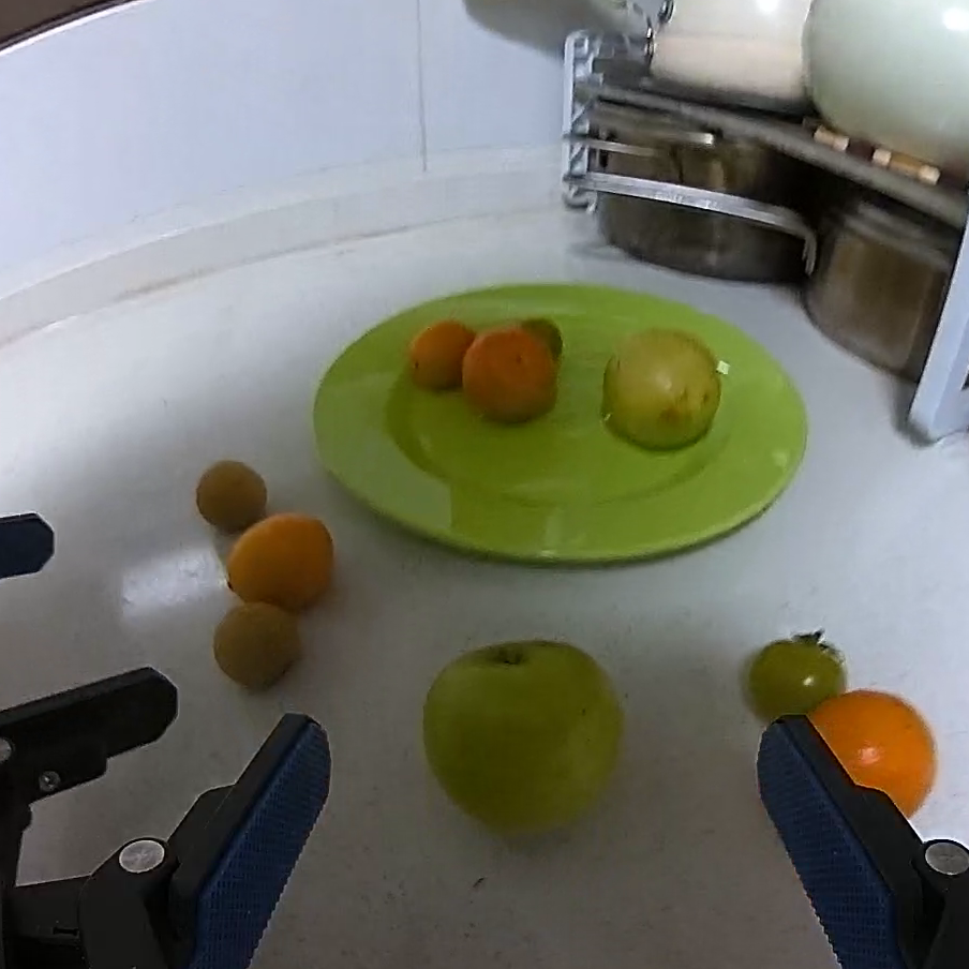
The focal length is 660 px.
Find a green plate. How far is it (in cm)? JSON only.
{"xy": [555, 489], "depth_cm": 26.1}
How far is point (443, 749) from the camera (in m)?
0.147
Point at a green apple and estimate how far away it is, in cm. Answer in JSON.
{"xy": [520, 720], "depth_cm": 14.2}
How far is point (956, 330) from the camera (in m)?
0.243
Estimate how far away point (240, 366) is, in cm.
34.7
